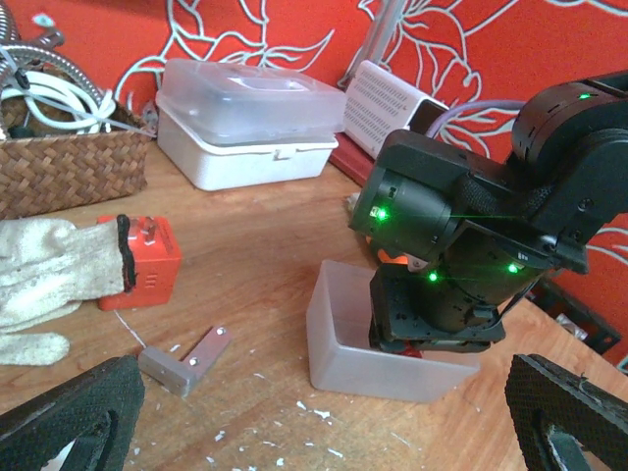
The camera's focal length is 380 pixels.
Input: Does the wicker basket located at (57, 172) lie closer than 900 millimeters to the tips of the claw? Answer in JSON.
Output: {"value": true}
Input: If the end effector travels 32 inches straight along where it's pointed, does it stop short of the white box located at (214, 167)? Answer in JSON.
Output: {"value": false}
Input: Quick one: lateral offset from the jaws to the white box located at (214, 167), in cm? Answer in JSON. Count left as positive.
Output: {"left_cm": 14.5}
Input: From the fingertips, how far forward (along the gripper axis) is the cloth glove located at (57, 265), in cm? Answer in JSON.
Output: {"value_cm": 18.1}
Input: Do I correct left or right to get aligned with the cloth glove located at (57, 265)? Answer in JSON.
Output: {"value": "left"}
